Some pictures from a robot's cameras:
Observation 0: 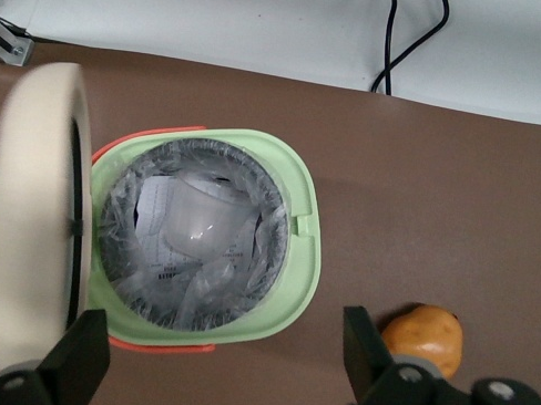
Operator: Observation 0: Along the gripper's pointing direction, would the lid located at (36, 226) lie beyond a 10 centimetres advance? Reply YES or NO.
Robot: NO
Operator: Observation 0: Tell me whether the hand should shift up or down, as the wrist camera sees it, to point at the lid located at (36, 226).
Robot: Shift up, then it points at the lid located at (36, 226).
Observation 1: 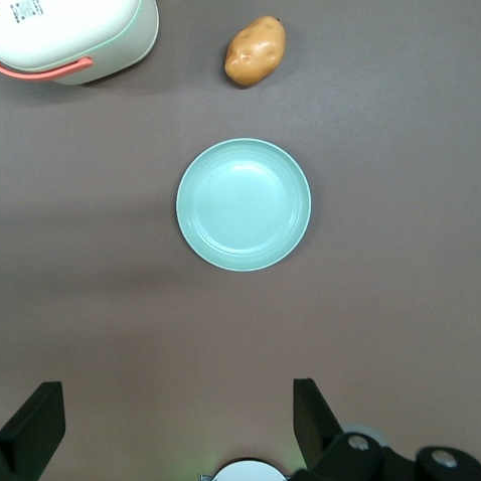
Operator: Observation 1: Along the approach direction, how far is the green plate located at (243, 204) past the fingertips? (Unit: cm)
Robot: Around 44.2 centimetres to go.
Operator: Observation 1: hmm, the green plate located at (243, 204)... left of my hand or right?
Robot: Looks like right.
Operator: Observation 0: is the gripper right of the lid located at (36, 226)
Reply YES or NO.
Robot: YES
